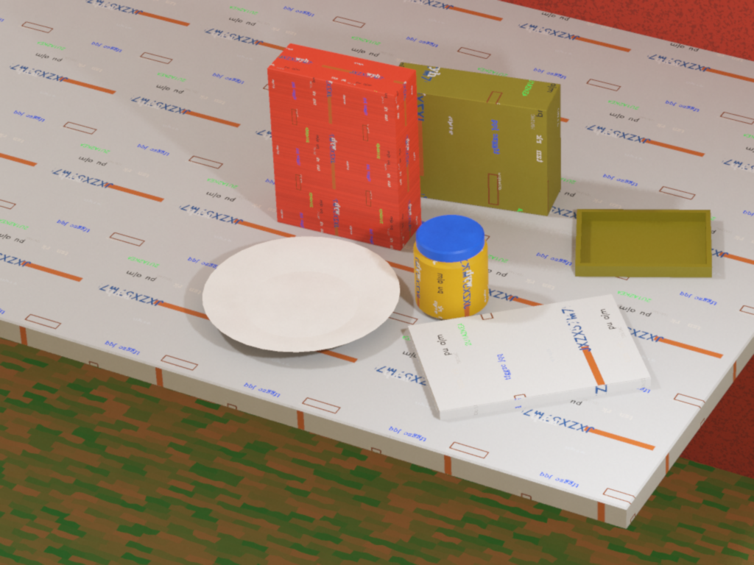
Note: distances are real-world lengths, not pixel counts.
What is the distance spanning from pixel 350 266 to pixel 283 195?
0.450ft

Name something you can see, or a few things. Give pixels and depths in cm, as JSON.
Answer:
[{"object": "box", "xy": [345, 146], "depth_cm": 384.8}, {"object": "jar", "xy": [451, 267], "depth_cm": 373.6}]

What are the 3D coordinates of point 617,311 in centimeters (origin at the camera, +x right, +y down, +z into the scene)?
(27.4, 3.3, 376.6)

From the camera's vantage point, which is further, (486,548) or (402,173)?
(486,548)

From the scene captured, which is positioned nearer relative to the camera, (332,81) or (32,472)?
(332,81)

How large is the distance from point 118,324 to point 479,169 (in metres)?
0.48

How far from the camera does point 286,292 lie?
12.583ft

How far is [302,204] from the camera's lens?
3.93 meters

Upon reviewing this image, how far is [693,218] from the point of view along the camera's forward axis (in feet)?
12.87

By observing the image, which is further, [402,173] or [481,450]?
[402,173]

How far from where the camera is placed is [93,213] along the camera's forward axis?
3991 mm

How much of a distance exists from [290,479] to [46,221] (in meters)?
0.80

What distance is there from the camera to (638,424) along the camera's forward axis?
3.62 m

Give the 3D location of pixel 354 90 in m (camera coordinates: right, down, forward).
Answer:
(-0.026, -0.222, 3.796)

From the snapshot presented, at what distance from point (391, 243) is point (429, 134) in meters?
0.14

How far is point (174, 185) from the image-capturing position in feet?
13.24

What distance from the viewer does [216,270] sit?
3849 mm

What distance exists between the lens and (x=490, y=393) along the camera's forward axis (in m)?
3.65
